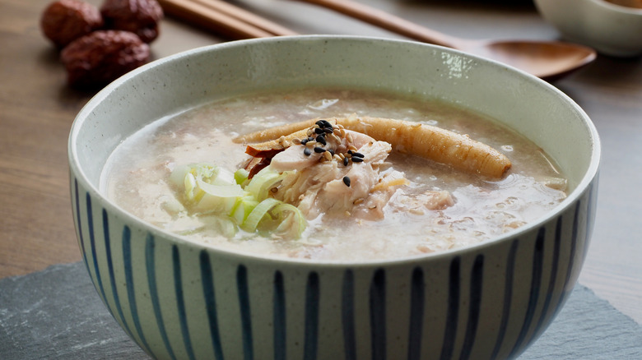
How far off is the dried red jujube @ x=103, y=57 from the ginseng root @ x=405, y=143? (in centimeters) 21.5 centimeters.
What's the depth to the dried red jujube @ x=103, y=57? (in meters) 0.531 meters.
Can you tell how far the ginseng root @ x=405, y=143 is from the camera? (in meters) 0.362 meters.
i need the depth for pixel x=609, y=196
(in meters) 0.450 meters.
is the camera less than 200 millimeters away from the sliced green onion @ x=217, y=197 No.
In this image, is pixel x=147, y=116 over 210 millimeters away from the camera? Yes.
